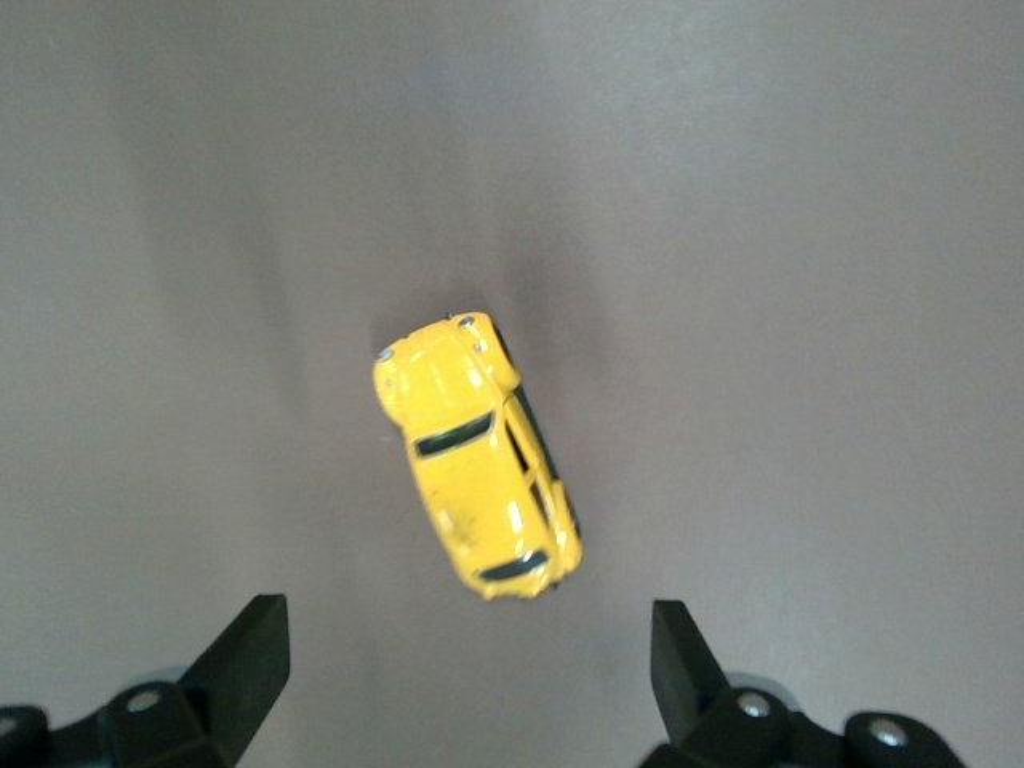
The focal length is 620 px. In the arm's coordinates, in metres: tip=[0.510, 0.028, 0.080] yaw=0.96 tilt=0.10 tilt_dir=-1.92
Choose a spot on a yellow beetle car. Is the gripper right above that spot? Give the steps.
Yellow beetle car: pixel (477, 477)
Where the gripper would land: (494, 549)
Error right in the picture ≈ -0.005 m
Error up in the picture ≈ 0.025 m
Picture right, in the arm's axes = (cos(yaw), sin(yaw)) = (cos(0.96), sin(0.96)) = (0.574, 0.819)
Picture up, in the arm's axes = (-sin(yaw), cos(yaw)) = (-0.819, 0.574)
Move = error right * picture right + error up * picture up = -0.005 * (0.574, 0.819) + 0.025 * (-0.819, 0.574) = (-0.023, 0.010) m
New position = tip + move = (0.510, 0.028) + (-0.023, 0.010) = (0.487, 0.038) m
Distance to move = sqrt((-0.023)^2 + 0.010^2) = 0.025 m
Lined up (within 0.02 m)? 0.025 >= 0.02, so no
